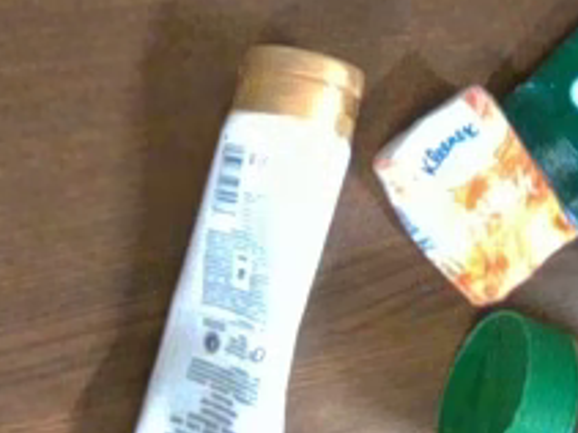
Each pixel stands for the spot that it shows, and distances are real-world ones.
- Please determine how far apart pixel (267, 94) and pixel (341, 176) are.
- 42 mm
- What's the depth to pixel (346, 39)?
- 369 mm
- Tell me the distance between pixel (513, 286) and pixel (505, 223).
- 26 mm
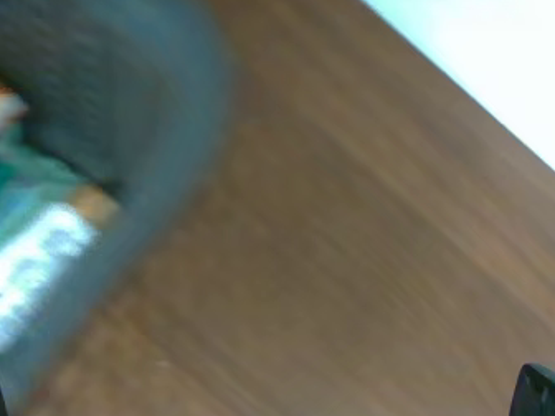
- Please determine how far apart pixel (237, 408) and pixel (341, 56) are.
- 368 mm
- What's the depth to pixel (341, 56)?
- 573 mm
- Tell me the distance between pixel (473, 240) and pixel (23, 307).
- 430 mm
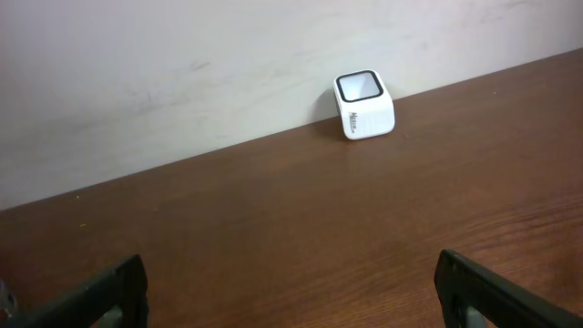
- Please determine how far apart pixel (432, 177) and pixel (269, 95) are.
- 350 mm
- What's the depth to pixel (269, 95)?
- 602 mm
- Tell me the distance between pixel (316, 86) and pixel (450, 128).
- 265 mm
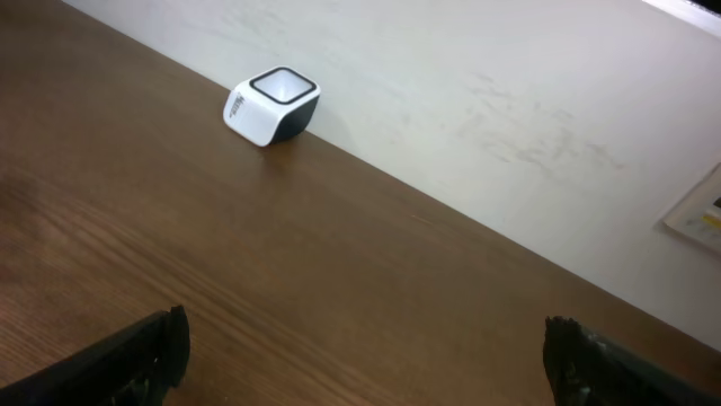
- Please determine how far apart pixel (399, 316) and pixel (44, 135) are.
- 395 mm
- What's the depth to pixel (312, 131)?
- 648 mm
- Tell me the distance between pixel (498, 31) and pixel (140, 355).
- 584 mm
